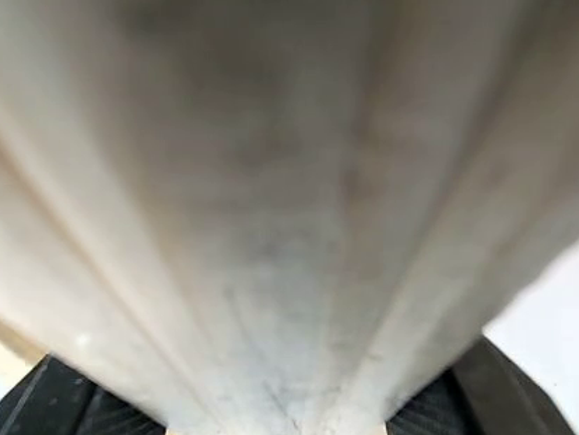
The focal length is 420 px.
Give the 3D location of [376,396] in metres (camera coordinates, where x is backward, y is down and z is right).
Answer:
(-0.067, 0.029, 0.014)

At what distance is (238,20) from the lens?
34 millimetres

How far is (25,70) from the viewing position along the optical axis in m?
0.036

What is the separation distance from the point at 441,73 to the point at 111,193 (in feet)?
0.107

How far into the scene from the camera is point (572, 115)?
0.043 metres

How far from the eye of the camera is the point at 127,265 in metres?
0.047

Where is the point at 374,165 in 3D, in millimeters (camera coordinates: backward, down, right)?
(-42, -5, 8)

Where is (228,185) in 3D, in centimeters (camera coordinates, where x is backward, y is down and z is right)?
(-4.2, -0.3, -0.6)

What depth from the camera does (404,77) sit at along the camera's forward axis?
38 millimetres

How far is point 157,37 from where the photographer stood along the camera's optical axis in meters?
0.034

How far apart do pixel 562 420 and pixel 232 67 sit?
0.061 metres

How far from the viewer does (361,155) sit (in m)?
0.041

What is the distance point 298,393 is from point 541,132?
0.047 m

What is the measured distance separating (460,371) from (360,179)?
1.42 inches

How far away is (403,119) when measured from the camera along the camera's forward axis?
40 millimetres

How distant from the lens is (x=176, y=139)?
0.039 meters

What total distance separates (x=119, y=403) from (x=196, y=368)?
14mm

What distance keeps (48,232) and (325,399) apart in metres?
0.047
